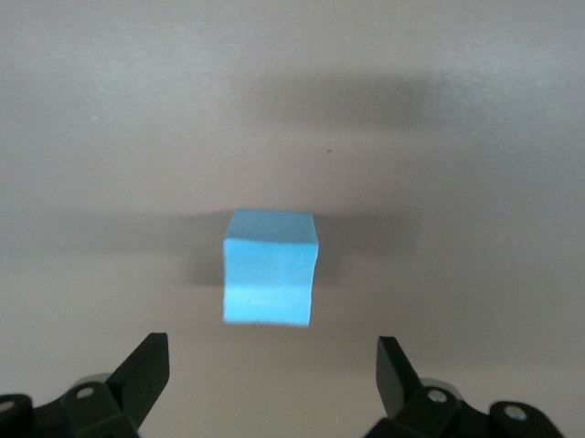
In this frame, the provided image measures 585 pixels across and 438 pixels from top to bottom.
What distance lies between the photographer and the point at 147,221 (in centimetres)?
26.6

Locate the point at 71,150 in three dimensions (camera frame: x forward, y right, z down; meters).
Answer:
(0.245, -0.156, -0.051)

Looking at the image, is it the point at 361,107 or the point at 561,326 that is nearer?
the point at 361,107

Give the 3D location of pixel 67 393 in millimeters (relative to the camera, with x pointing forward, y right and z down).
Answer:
(106, -69, 52)

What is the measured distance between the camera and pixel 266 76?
9.18 inches

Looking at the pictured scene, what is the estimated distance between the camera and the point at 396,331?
31.3cm

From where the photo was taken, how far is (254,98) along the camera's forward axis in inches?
9.37

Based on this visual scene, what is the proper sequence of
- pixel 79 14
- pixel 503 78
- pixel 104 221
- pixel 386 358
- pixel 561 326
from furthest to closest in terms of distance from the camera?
1. pixel 561 326
2. pixel 104 221
3. pixel 503 78
4. pixel 79 14
5. pixel 386 358

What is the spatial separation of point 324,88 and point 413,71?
60 mm

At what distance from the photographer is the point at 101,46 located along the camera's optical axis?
22.3 cm

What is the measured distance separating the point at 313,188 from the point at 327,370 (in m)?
0.174

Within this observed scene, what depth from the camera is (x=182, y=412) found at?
13.29 inches

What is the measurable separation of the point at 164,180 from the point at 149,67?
0.075m

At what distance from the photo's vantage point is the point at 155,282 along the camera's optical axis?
0.936ft

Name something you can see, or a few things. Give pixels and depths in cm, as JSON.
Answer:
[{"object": "blue block", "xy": [271, 269], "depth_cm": 22.5}]

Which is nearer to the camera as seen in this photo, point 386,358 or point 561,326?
point 386,358

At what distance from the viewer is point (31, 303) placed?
28.8 centimetres

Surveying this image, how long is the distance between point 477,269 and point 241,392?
239 millimetres
